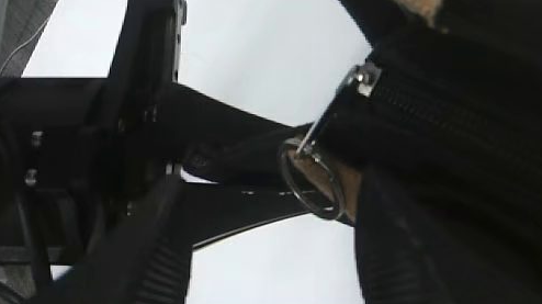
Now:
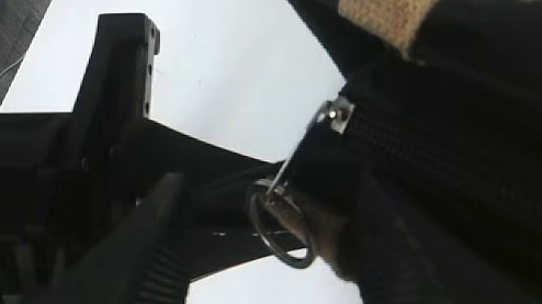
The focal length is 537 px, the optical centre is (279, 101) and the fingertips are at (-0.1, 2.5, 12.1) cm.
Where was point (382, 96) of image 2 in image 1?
[407, 61]
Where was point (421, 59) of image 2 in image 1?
[445, 27]
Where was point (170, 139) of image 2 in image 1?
[199, 103]
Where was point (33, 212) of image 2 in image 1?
[77, 171]
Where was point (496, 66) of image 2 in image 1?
[518, 34]
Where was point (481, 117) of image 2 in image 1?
[503, 83]
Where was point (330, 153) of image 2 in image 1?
[356, 114]
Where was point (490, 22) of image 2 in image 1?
out of view
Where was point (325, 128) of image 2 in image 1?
[353, 91]
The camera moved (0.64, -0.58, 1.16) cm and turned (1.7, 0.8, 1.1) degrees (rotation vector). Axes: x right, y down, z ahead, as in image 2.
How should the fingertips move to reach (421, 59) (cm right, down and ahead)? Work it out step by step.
Match in image 1: (445, 27)
Lens distortion: small
Corrected for the turn = (445, 27) rotated by (-1.7, -0.8, -1.1) degrees = (435, 40)
Shift in y = 40 - 59 = -19 px
Pixels from centre = 40 - 101 = -61 px
Depth = (focal length × move down - pixels from centre × move ahead) / shift = (537 × (-0.58) - (-61) × 1.16) / (-19) = (-311.46 - (-70.76)) / (-19) = -240.7 / (-19) = 12.7 cm
Right of the camera = (x - centre x) × depth / focal length = (421 - 279) × 12.7 / 537 = 3.4 cm
Down from the camera = (y - centre y) × depth / focal length = (59 - 101) × 12.7 / 537 = -1.0 cm
Offset = (right, down, depth) - fingertips = (3.4, -1.0, 12.7) - (-0.1, 2.5, 12.1) = (3.5, -3.5, 0.6) cm
Between the fingers? no
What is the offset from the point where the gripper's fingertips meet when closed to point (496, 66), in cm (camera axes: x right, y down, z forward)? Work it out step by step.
Match in image 1: (518, 34)
Lens distortion: small
Corrected for the turn = (518, 34) rotated by (-1.7, -0.8, -1.1) degrees = (507, 46)
Shift in y = 46 - 66 = -20 px
Pixels from centre = 46 - 101 = -55 px
Depth = (focal length × move down - pixels from centre × move ahead) / shift = (537 × (-0.58) - (-55) × 1.16) / (-20) = (-311.46 - (-63.8)) / (-20) = -247.66 / (-20) = 12.4 cm
Right of the camera = (x - centre x) × depth / focal length = (496 - 279) × 12.4 / 537 = 5.0 cm
Down from the camera = (y - centre y) × depth / focal length = (66 - 101) × 12.4 / 537 = -0.8 cm
Offset = (right, down, depth) - fingertips = (5.0, -0.8, 12.4) - (-0.1, 2.5, 12.1) = (5.1, -3.3, 0.3) cm
Between the fingers? no
